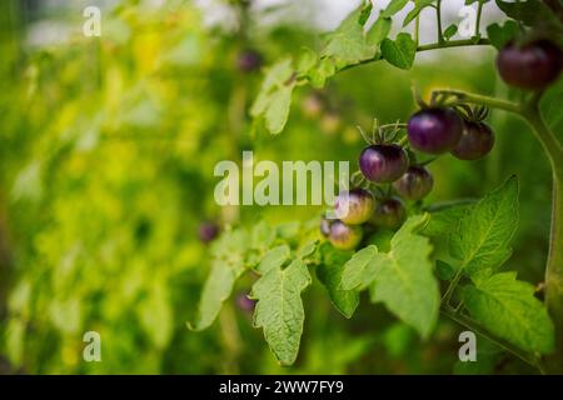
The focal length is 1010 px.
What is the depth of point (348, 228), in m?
0.67
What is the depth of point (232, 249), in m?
0.76
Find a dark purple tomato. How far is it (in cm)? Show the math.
Location: (434, 130)
Edge pixels: (409, 134), (462, 125)
Size in pixels = sqrt((462 - 409)**2 + (134 - 125)**2) = 54 px
Real size ~ 2.9 cm
Distance from the camera = focal length * real size / size in pixels = 1010 * 2.9 / 54 = 54.2 cm
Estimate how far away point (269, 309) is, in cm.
61.0
